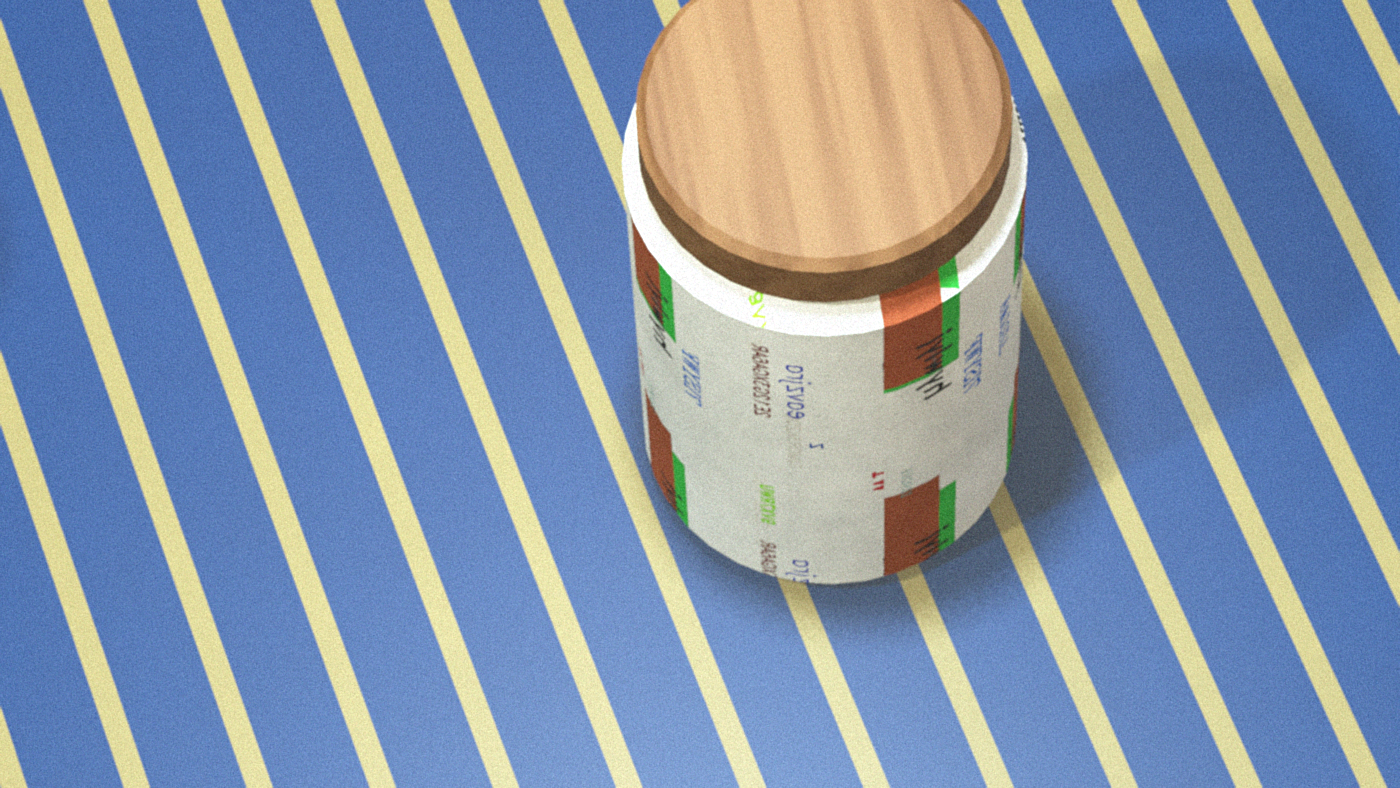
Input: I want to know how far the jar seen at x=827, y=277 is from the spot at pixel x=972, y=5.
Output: About 19.0 cm.
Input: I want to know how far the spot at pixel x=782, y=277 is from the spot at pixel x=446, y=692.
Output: About 14.4 cm.
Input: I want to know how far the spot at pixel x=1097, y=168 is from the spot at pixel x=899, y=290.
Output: About 15.3 cm.
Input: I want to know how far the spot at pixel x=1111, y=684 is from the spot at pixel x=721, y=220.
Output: About 15.2 cm.
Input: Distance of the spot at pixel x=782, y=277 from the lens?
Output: About 102.0 cm.
